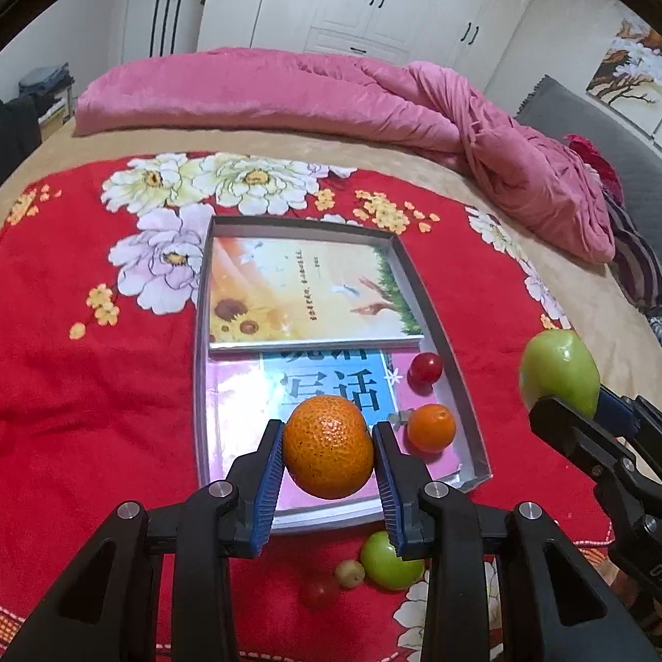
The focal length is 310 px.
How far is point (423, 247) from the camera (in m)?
0.402
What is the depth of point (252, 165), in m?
0.399
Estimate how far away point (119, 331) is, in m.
0.225
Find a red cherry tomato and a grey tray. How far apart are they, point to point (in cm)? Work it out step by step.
Red cherry tomato: pixel (425, 368), depth ≈ 27.6 cm
Grey tray: pixel (461, 387), depth ≈ 27.2 cm
Gap across the image ≈ 3.9 cm
Depth gap = 27.6 − 27.2 = 0.4 cm
Distance = √(gap across the image² + depth gap²) = √(3.9² + 0.4²) = 3.9 cm
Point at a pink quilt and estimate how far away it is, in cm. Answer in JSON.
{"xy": [339, 102], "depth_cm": 52.3}
